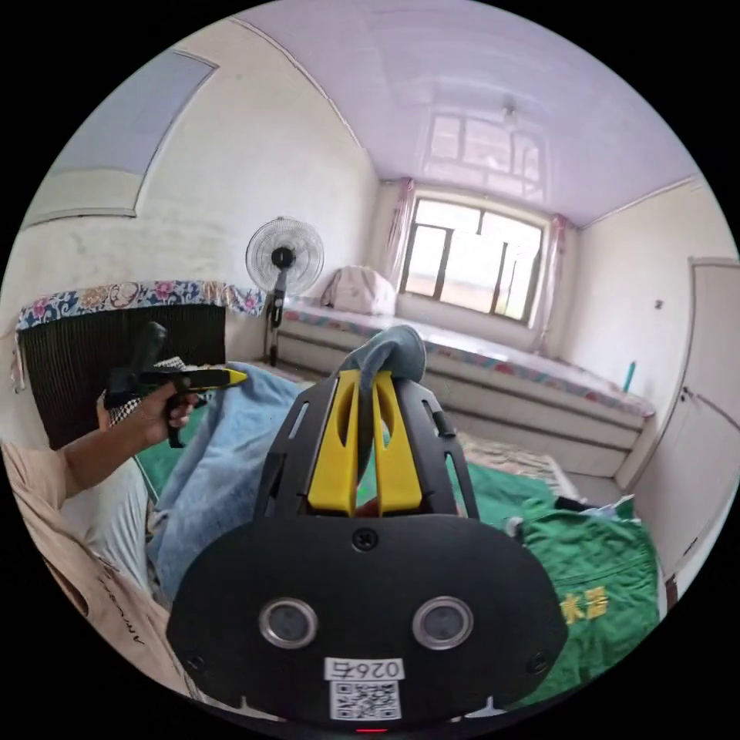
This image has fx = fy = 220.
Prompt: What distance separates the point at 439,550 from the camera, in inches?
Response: 1.7 inches.

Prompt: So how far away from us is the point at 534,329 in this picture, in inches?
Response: 140.4 inches.

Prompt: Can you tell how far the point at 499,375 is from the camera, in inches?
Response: 64.7 inches.

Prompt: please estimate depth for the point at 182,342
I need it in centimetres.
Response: 121.2 centimetres.

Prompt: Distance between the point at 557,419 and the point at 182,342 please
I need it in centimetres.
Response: 319.6 centimetres.

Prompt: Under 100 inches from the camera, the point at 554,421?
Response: Yes.

